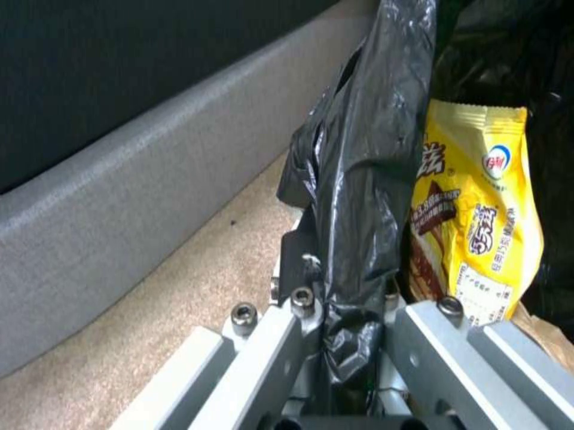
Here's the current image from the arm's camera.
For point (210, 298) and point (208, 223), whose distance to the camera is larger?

Point (208, 223)

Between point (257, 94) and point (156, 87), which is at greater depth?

Point (257, 94)

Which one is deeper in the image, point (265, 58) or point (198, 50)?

Point (265, 58)

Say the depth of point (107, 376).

38.8 centimetres

